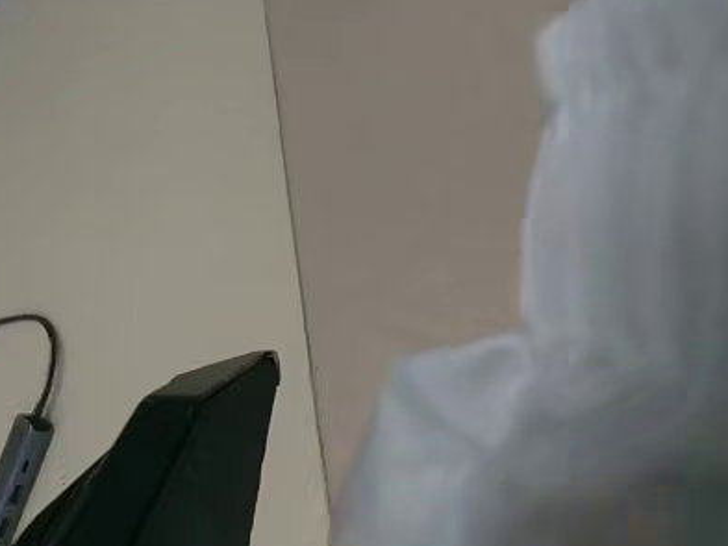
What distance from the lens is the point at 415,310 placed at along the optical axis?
332 millimetres

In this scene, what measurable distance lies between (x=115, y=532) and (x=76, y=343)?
0.48 metres

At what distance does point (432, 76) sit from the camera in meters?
0.37

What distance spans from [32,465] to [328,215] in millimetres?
263

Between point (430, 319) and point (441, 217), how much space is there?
4.9 cm

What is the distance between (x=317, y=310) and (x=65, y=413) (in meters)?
0.22

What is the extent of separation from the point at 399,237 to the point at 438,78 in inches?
3.31

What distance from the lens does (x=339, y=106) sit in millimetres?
415

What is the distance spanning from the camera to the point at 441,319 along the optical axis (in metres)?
0.32

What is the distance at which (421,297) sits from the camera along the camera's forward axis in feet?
1.09

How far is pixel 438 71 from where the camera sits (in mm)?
373

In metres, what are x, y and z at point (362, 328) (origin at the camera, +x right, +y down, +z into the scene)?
(0.000, 0.027, 0.351)

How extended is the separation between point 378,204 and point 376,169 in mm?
21

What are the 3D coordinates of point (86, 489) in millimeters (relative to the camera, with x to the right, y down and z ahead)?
(-26, 21, 71)

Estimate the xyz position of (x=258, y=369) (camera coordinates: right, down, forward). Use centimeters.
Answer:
(-1.4, 1.3, 9.8)

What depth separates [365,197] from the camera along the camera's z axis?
37.9 centimetres

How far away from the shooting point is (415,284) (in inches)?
13.27

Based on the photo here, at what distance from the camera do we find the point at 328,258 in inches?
15.07
